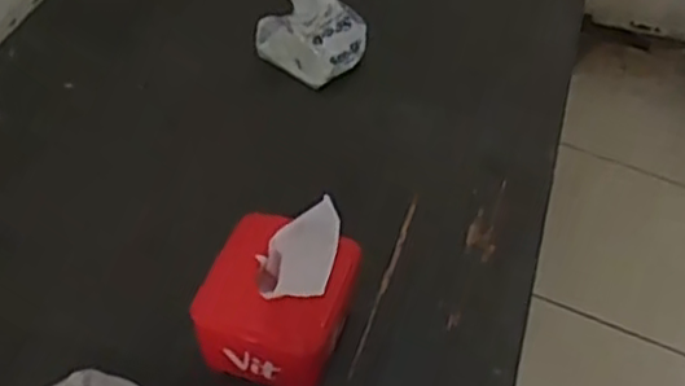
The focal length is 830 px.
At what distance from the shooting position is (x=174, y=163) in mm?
1089

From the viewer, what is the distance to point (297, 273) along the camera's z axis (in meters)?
0.659

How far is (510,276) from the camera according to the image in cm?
86.9

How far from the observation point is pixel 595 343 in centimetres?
162.6

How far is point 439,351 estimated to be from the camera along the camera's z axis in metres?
0.769

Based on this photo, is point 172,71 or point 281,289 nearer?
point 281,289

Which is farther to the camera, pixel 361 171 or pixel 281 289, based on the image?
pixel 361 171

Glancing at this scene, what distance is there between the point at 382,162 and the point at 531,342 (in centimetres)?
73.5

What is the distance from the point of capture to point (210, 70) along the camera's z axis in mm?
1068

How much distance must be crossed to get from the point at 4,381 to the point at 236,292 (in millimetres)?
356

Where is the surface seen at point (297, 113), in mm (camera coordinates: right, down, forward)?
(-58, -102, 1060)

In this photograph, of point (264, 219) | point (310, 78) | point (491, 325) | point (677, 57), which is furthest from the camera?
point (677, 57)

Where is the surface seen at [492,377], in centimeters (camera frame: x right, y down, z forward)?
(13.9, 17.1, 76.3)

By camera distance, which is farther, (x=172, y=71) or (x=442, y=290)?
(x=172, y=71)

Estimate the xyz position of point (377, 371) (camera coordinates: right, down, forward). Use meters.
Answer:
(0.032, 0.163, 0.754)

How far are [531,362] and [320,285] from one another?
110.6 cm

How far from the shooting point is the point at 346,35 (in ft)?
3.332

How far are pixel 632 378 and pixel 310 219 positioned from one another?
1.167 m

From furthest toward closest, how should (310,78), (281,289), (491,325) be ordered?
(310,78)
(491,325)
(281,289)

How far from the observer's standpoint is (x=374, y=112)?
1.042 metres

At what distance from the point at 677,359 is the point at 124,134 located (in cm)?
115.8

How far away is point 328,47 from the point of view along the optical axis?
3.295 ft

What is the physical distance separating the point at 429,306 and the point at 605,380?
0.961 meters
